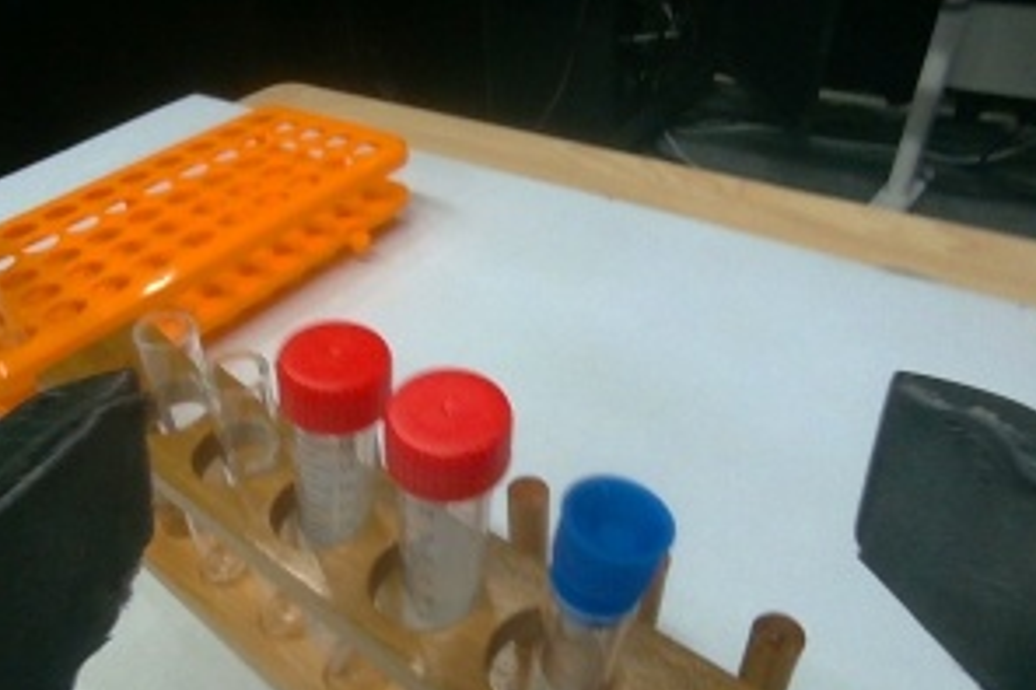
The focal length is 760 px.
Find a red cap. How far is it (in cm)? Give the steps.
Position in the image: (449, 418)
Endpoints: (448, 369), (448, 499)
Size in the image = 499 − 369 = 130 px
Physical size ≈ 2.2 cm
Distance = focal length × physical size ÷ size in the image = 760 × 2.2 ÷ 130 = 12.9 cm
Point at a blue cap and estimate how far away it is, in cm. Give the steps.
Position in the image: (614, 530)
Endpoints: (574, 606), (635, 484)
Size in the image = √((635 − 574)² + (606 − 484)²) = 136 px
Physical size ≈ 2.0 cm
Distance = focal length × physical size ÷ size in the image = 760 × 2.0 ÷ 136 = 11.2 cm
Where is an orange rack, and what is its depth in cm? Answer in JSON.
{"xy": [222, 218], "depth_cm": 36.6}
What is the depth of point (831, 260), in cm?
37.0
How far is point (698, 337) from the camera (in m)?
0.334
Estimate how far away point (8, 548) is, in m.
0.063
